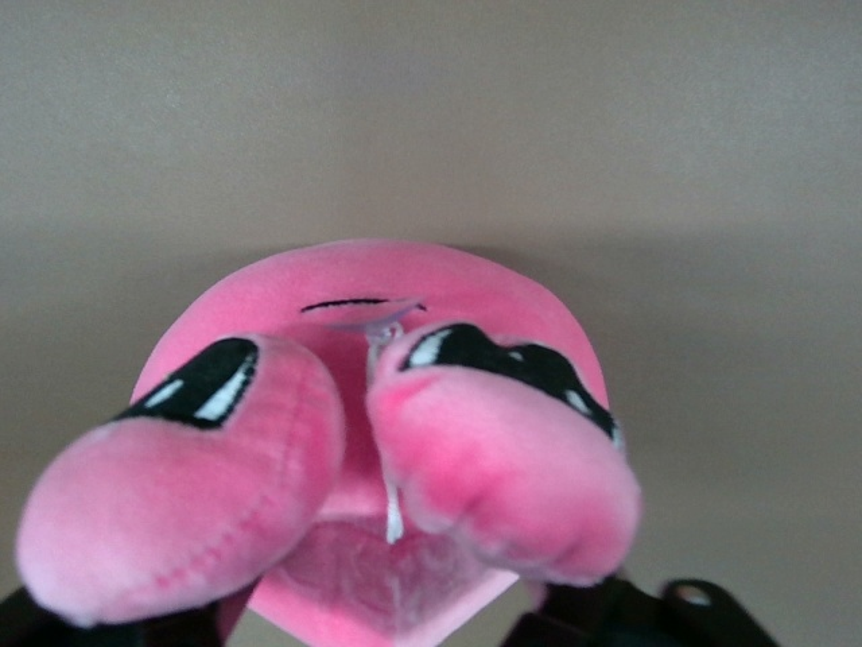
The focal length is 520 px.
(1) Specify the displacement of the fingertips to the round pink plush toy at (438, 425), resolved along the gripper's left-right, up-down and forward-back axes. (in cm) Tell me briefly.
Solution: 1.1cm to the right, 5.3cm up and 7.5cm back, gripper frame.
